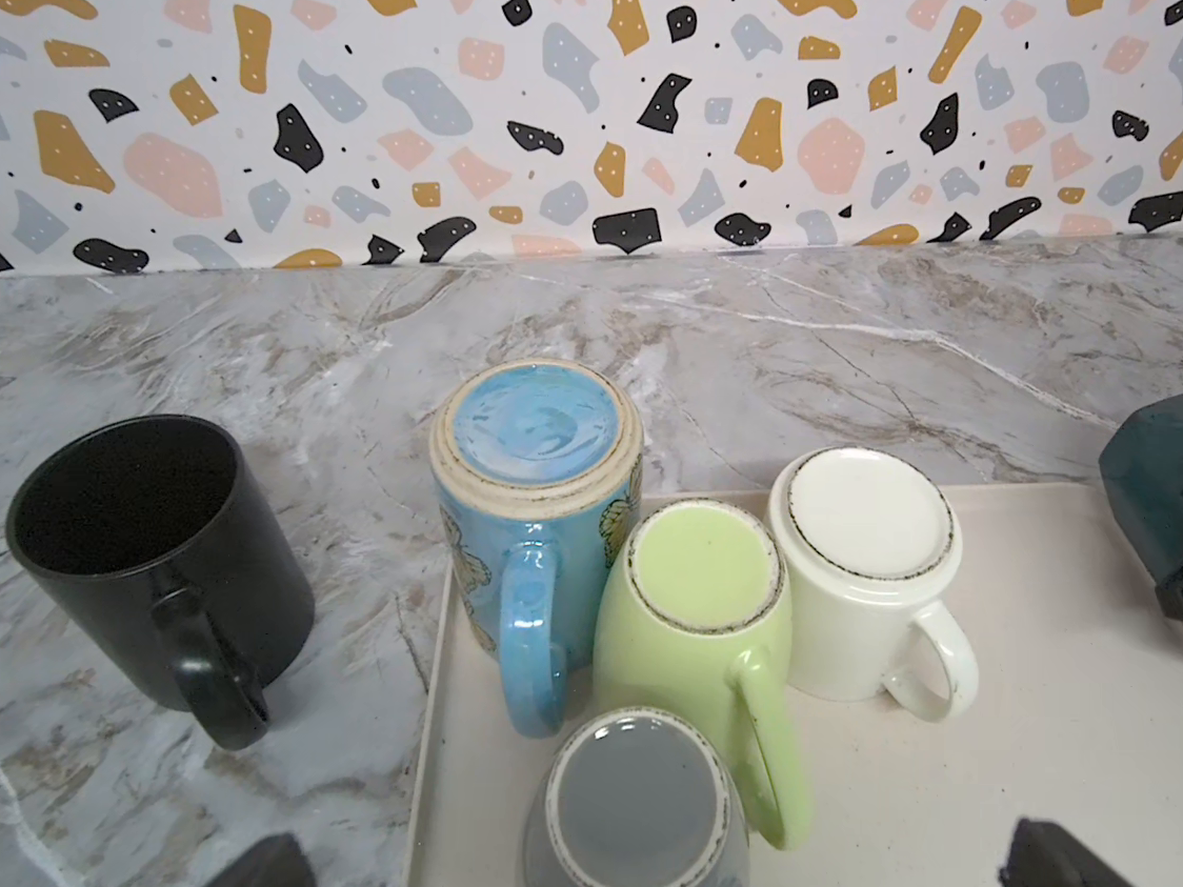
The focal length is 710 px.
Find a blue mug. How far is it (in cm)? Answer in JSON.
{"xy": [534, 508], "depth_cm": 25.2}
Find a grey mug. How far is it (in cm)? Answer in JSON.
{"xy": [634, 858], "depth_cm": 18.9}
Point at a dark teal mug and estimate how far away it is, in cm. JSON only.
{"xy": [1178, 489], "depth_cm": 32.2}
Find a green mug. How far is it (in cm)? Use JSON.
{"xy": [697, 605], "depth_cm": 23.9}
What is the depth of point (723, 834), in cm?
19.4
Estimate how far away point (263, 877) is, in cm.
8.4
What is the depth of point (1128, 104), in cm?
58.6
